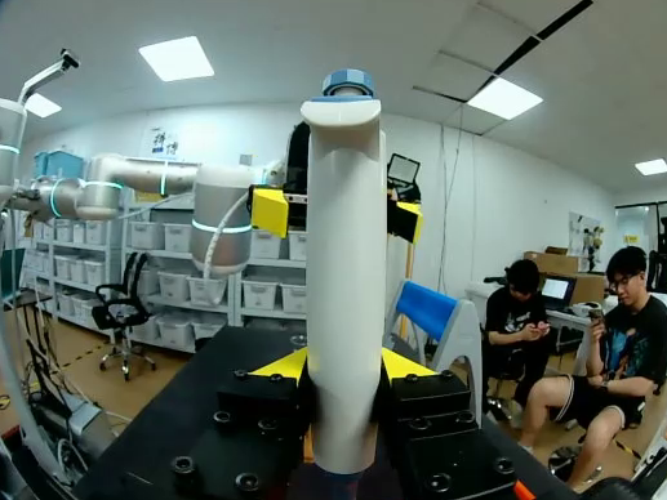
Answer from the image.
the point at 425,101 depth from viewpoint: 2387 millimeters
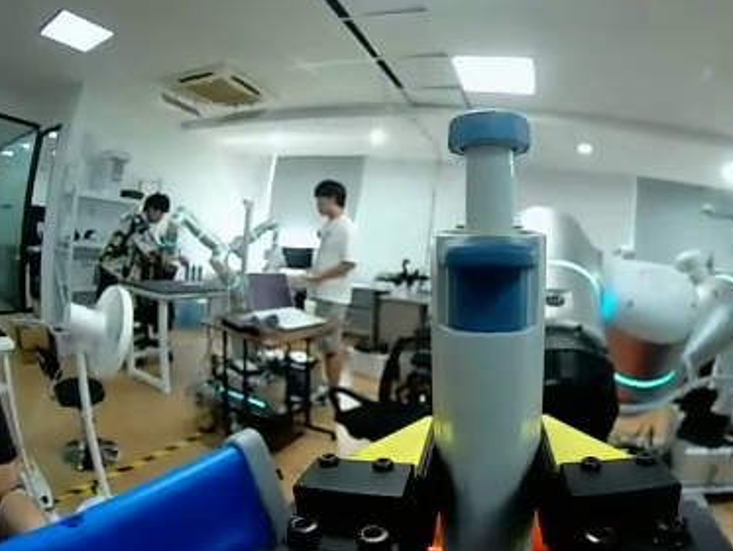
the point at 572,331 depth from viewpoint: 273 millimeters
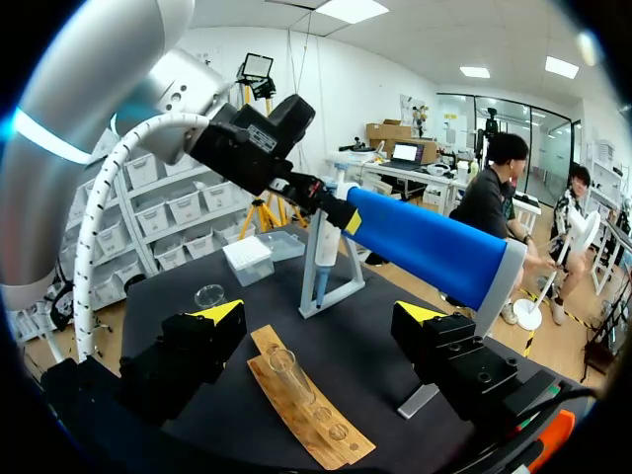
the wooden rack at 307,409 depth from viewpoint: 174 millimeters
